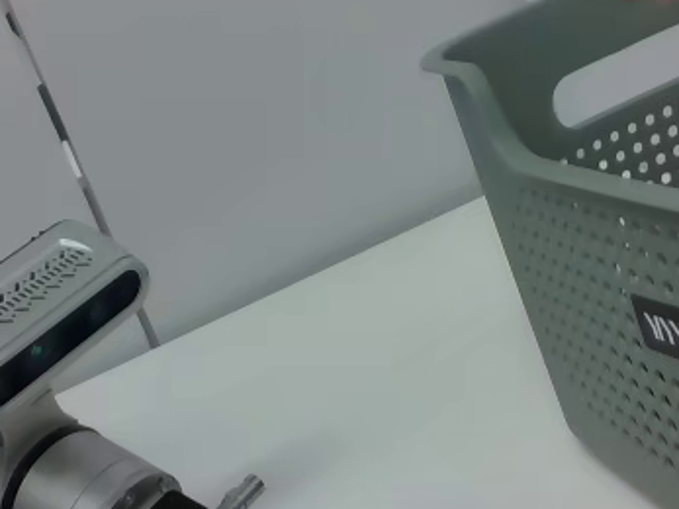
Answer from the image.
Q: What depth would a depth sensor at the camera report for the spot at pixel (588, 388)?
A: Approximately 51.5 centimeters
Q: depth from camera for the spot at pixel (40, 280)
A: Approximately 46.3 centimeters
Q: How far off is the spot at pixel (588, 388) from the spot at pixel (441, 122)?
A: Approximately 47.6 centimeters
Q: Please tell me the depth of the spot at pixel (564, 231) as seen from the camera.
A: Approximately 46.1 centimeters
Q: Is the gap between the camera and the spot at pixel (173, 63) smaller than 200 centimeters? Answer yes or no.
A: Yes
Q: What's the camera depth reading for the spot at pixel (118, 233)?
A: Approximately 90.5 centimeters
Q: What's the depth to the spot at pixel (458, 290)?
A: Approximately 79.2 centimeters
